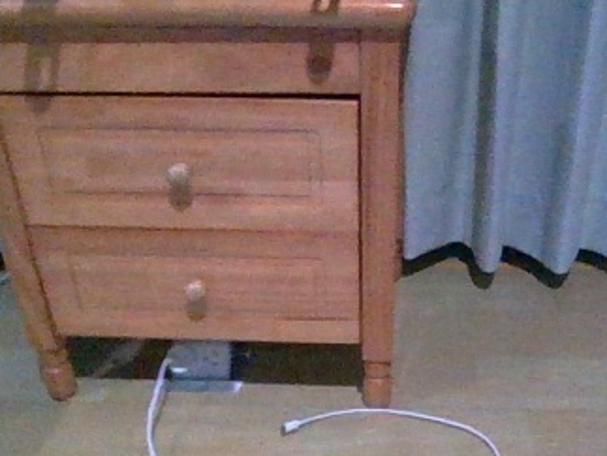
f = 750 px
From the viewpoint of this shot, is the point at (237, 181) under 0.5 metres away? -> No
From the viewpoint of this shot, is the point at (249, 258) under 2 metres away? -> Yes
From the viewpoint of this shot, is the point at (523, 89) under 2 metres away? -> Yes
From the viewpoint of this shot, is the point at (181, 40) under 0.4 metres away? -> No
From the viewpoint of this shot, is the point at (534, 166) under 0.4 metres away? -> No
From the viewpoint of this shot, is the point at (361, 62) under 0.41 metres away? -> No
